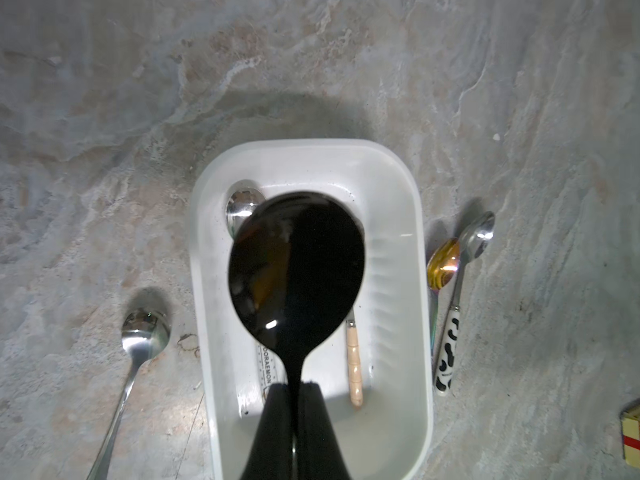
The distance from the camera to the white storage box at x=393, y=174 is twenty-one centimetres.
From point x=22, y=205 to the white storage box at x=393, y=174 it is twenty-seven centimetres.
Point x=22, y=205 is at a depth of seventeen centimetres.
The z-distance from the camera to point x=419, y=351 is twenty-two centimetres.
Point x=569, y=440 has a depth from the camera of thirty-five centimetres.
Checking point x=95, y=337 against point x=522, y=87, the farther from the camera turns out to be point x=522, y=87.
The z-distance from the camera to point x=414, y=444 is twenty-two centimetres.
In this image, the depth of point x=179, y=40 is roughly twenty-one centimetres.
